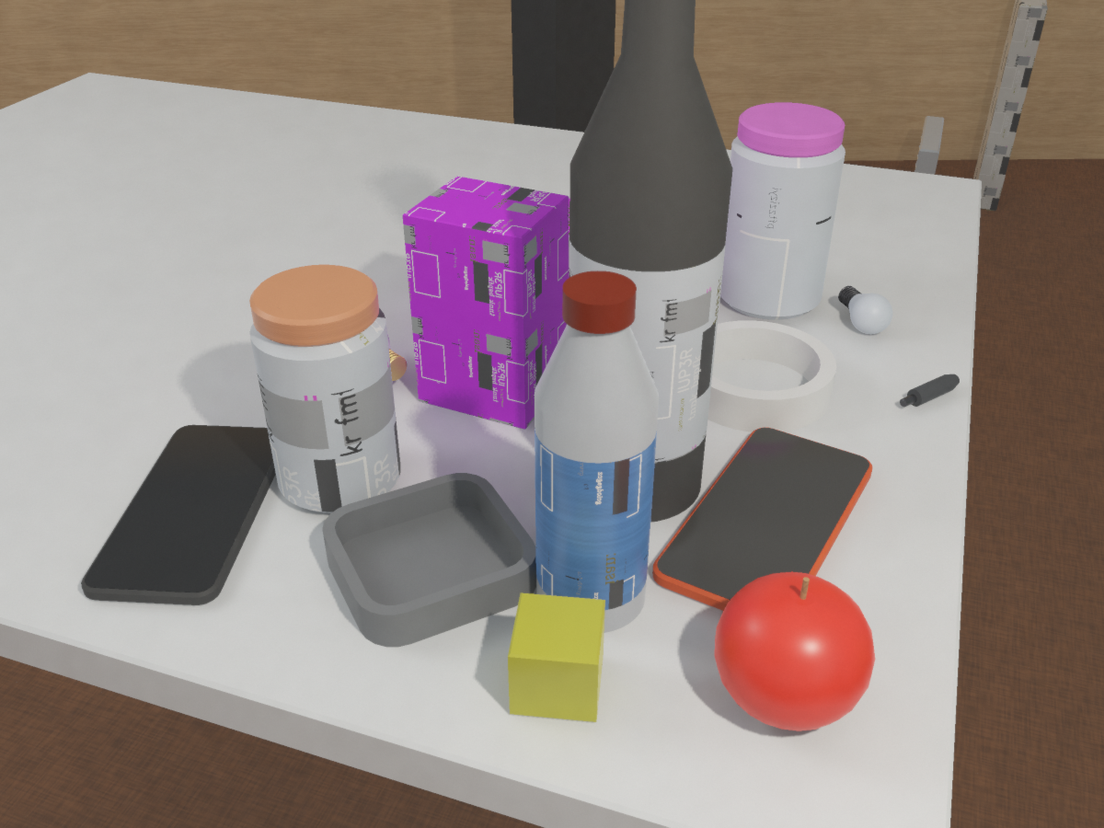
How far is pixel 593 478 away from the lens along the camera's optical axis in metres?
0.449

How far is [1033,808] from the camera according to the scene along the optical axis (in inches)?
49.97

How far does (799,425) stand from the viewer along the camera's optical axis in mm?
639

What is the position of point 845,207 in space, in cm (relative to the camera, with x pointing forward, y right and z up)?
(91.5, 25.4, 17.9)

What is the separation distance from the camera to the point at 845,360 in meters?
0.706

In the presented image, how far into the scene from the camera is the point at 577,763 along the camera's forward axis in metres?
0.441

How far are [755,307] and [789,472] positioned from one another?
186mm

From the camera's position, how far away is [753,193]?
702 mm

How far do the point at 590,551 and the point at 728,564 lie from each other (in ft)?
0.303

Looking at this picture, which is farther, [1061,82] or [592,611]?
[1061,82]

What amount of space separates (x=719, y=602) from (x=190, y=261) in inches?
20.79

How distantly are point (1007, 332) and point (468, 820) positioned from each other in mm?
1564

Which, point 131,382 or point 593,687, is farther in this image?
point 131,382

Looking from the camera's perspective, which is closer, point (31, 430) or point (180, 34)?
point (31, 430)

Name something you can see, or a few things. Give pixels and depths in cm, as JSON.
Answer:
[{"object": "jar", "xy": [781, 209], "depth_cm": 69.8}, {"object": "cube", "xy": [557, 657], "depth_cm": 43.9}]

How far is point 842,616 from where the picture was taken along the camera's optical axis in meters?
0.430

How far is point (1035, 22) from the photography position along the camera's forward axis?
2460 mm

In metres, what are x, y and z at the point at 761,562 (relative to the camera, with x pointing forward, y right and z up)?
(0.530, 0.105, -0.075)
